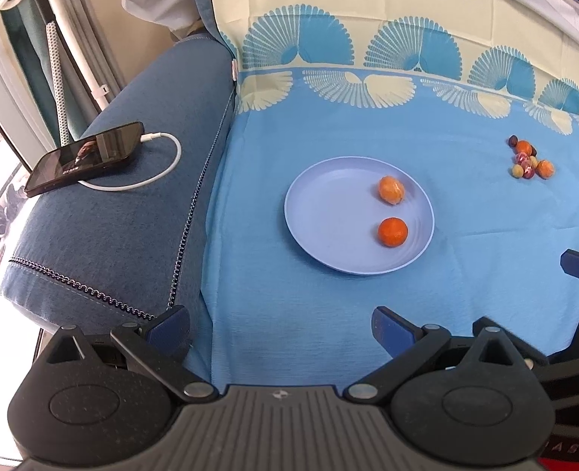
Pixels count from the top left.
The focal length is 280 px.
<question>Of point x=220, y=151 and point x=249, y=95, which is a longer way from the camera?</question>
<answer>point x=249, y=95</answer>
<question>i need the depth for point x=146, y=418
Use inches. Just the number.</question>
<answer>1.8</answer>
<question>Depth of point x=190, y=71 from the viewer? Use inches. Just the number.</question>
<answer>16.8</answer>
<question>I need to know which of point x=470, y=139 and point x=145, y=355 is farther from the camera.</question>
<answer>point x=470, y=139</answer>
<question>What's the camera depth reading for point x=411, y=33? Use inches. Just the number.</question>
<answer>19.7</answer>
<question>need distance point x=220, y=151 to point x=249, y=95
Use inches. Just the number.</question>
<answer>8.7</answer>
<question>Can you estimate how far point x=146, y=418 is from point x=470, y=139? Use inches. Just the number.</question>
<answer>24.4</answer>
